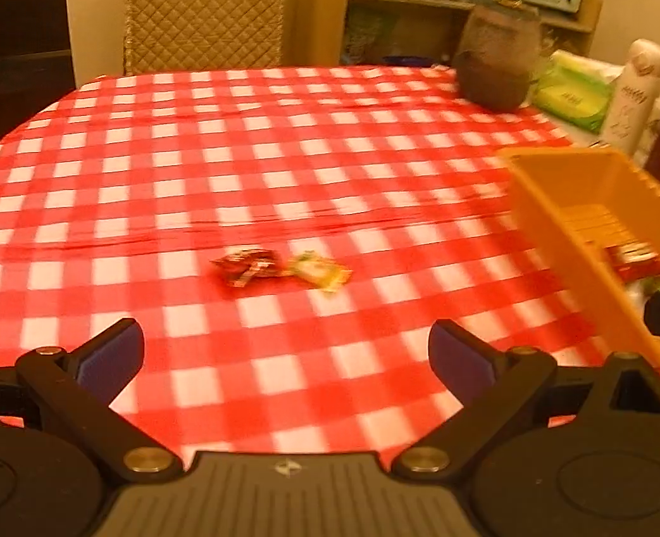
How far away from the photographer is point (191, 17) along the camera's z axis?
3.444 ft

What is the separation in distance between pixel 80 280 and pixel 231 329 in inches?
5.03

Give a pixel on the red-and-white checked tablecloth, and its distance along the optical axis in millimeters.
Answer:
[172,163], 463 millimeters

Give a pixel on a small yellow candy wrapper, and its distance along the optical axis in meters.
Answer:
(321, 269), 0.372 meters

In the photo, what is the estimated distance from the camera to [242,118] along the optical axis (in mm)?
544

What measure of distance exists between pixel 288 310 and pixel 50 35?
297.3 cm

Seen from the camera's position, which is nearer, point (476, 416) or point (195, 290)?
point (476, 416)

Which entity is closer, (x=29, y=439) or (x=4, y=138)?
(x=29, y=439)

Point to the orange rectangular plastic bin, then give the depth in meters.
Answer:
[561,185], 0.477 meters

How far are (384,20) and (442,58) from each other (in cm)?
27.3

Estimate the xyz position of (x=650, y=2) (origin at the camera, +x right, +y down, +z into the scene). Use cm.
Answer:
(96.2, -71.6, 97.4)

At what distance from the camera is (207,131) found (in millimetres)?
515

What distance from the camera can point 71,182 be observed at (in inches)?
16.40

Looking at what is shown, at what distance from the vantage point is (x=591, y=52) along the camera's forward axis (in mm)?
1280

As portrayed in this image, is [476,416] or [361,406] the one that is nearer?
[476,416]

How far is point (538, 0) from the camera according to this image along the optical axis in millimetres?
1194

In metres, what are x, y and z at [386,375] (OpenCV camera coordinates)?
(0.039, 0.074, 0.319)

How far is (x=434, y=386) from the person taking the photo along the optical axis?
1.038 ft

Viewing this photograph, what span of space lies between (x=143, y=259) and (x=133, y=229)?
0.124ft

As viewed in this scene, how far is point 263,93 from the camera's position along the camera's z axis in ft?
2.003
